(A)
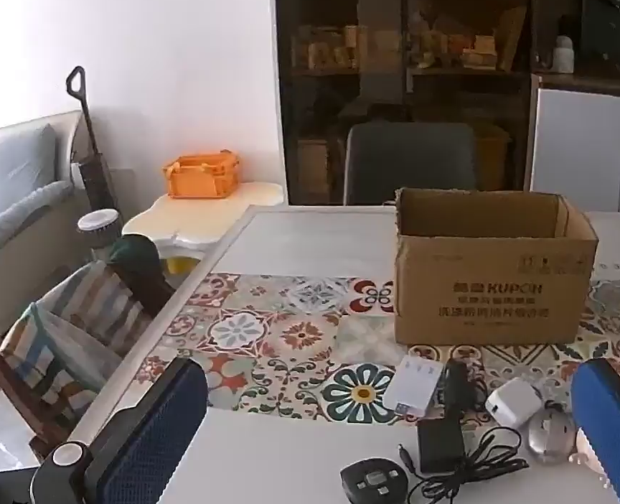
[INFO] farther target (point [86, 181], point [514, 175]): point [86, 181]
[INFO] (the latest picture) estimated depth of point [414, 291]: 0.48 m
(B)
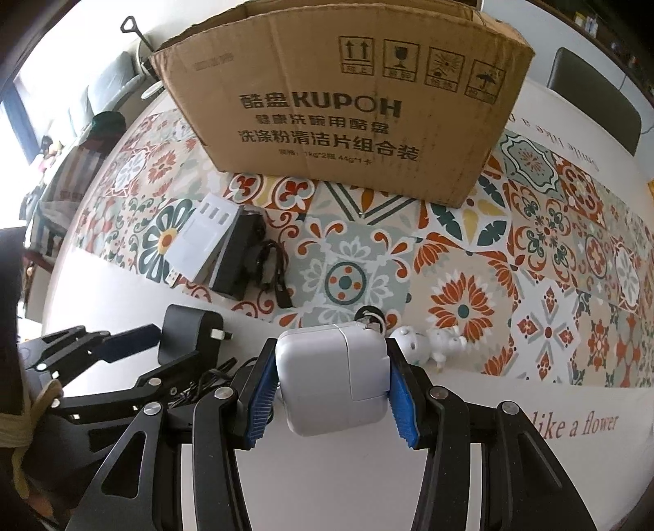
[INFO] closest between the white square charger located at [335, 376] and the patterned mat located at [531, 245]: the white square charger
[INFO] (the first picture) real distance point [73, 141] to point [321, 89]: 1.31 m
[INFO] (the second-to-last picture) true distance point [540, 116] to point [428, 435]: 1.13 m
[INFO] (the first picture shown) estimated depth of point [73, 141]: 1.92 m
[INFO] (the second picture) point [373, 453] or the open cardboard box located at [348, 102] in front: the open cardboard box located at [348, 102]
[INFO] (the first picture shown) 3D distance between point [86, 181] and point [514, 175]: 1.83 m
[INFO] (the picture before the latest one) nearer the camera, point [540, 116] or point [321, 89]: point [540, 116]
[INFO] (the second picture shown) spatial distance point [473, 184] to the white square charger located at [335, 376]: 0.16 m
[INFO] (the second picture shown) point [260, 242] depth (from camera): 0.19 m
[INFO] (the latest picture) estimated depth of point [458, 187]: 0.16 m
